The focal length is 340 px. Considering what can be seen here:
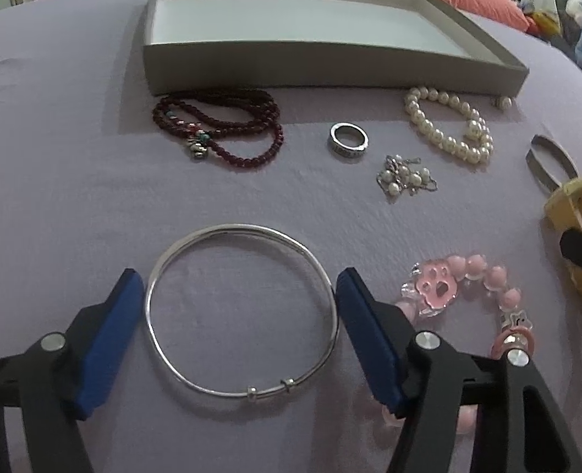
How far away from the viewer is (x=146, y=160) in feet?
0.496

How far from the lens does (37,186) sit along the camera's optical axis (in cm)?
13.2

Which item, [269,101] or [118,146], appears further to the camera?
[269,101]

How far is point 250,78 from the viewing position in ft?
0.600

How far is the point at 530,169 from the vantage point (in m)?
0.203

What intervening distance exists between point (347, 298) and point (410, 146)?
118 millimetres

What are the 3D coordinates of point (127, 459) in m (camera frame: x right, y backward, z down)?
(-0.050, -0.087, 0.079)

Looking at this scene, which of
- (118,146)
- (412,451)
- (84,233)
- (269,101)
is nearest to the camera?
(412,451)

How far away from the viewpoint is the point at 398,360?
0.075 meters

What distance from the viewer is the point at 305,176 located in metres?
0.162

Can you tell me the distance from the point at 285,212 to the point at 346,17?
0.249 metres

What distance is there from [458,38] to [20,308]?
1.442 ft

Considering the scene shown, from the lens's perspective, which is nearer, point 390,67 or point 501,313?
point 501,313

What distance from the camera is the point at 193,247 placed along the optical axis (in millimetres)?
133

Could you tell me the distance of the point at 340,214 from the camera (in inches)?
6.03

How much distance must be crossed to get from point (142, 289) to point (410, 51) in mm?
207

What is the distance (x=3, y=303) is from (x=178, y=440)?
90 millimetres

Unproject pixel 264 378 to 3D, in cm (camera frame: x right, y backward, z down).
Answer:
(-0.8, -11.1, 5.0)

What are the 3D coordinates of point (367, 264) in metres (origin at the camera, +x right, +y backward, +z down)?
(0.033, -0.142, 0.012)

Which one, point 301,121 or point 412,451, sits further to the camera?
point 301,121

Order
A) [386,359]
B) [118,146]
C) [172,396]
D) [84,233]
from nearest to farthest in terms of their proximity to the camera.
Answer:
1. [386,359]
2. [172,396]
3. [84,233]
4. [118,146]

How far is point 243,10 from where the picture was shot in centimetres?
25.7

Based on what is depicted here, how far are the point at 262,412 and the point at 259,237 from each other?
7.0cm
